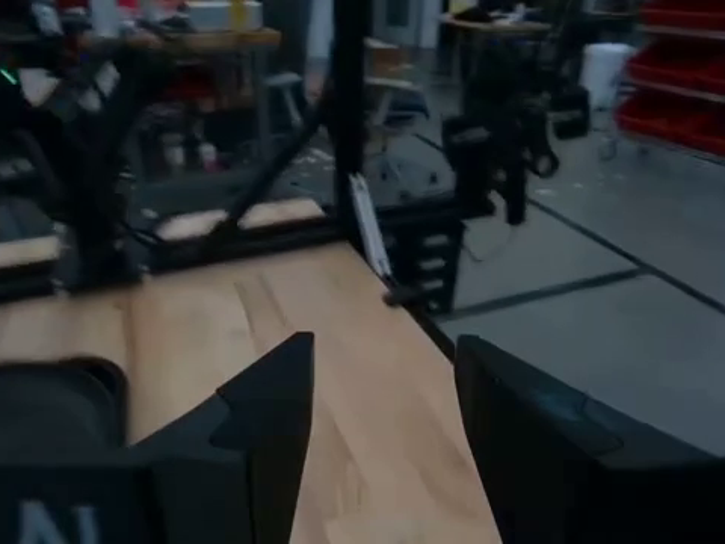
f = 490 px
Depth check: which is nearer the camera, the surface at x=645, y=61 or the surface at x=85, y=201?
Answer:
the surface at x=85, y=201
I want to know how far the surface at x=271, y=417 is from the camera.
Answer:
about 0.07m
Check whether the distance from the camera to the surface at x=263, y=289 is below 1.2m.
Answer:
yes
